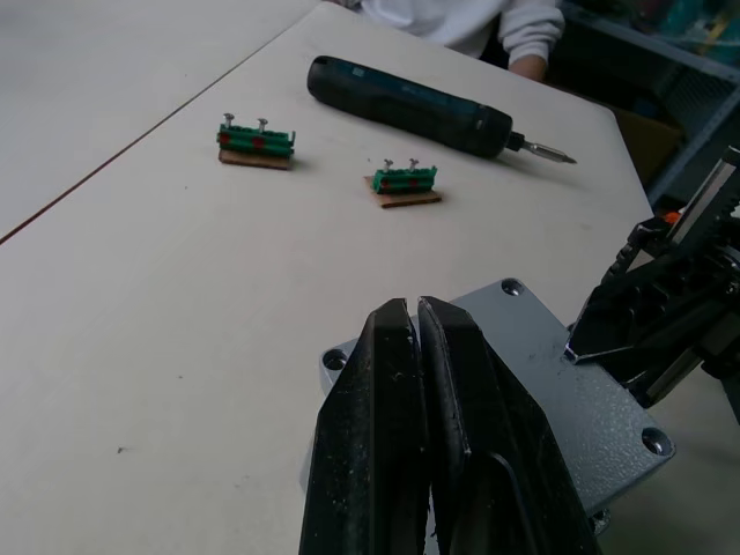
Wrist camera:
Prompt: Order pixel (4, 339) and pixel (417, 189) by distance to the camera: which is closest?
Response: Pixel (4, 339).

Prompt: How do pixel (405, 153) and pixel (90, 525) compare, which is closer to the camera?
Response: Pixel (90, 525).

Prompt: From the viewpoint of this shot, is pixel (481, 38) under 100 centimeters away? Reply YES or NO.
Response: YES.

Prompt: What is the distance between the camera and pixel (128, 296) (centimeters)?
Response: 20.7 centimeters.

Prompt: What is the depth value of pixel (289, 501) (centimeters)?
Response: 16.6 centimeters.

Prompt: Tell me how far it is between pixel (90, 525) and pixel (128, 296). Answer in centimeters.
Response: 9.6 centimeters.

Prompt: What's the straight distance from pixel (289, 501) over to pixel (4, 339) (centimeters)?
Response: 13.0 centimeters.

